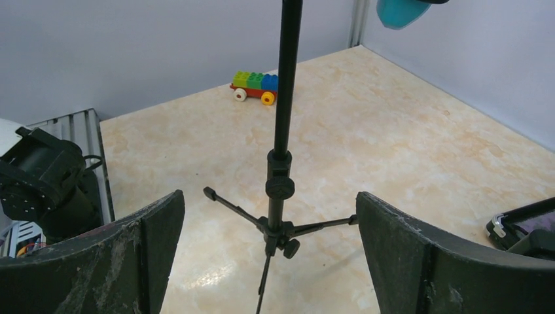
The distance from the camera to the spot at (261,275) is 35.8 cm.
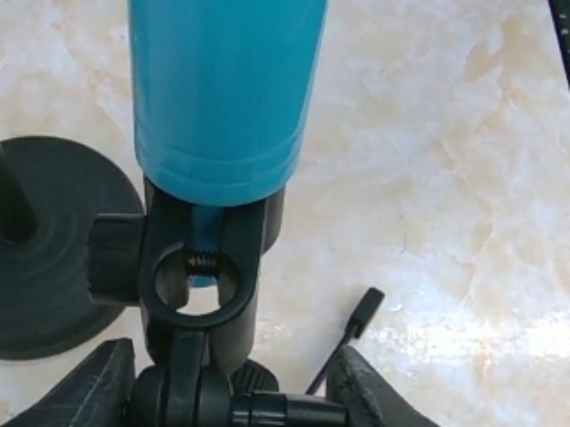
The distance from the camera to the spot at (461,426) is 31.6 cm.
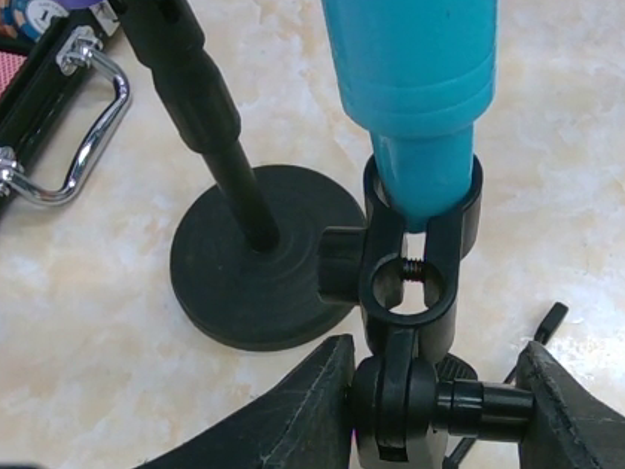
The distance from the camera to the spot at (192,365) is 34.7 cm.
